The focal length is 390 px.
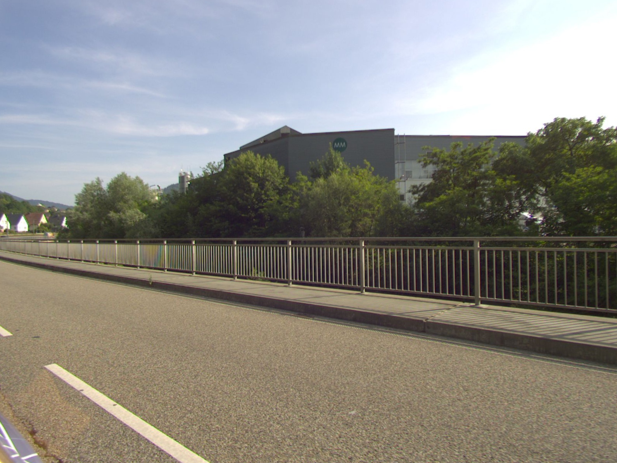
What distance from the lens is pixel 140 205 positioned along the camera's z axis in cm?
6760

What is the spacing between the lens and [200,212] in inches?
2098

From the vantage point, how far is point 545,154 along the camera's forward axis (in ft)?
100

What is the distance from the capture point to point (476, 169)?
33.2 meters

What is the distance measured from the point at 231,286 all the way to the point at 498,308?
83.2ft

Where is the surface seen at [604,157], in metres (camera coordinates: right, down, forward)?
(20.95, -5.10, 27.53)

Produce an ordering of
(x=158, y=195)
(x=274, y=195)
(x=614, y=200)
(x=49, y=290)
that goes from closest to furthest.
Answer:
(x=49, y=290) → (x=614, y=200) → (x=274, y=195) → (x=158, y=195)

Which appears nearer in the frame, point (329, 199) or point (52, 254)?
point (52, 254)

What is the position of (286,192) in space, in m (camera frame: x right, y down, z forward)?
(-2.79, -4.82, 49.56)

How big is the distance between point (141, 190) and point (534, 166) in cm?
6545

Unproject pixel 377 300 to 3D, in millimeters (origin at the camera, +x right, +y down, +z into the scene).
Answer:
(6412, 6258, 36074)

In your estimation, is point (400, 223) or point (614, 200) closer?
point (614, 200)

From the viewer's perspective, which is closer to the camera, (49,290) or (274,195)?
(49,290)

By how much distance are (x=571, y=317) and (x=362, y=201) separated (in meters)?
17.6

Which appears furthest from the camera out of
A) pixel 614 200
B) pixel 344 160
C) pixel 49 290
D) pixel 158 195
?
pixel 158 195

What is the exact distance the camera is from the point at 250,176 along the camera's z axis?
51.2 meters

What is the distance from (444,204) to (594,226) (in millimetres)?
9479

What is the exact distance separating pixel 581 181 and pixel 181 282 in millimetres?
25719

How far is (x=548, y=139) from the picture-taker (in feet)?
100

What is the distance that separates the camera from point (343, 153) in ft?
176

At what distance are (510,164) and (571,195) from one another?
656cm

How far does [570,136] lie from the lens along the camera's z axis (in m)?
30.8

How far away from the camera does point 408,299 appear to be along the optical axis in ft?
110
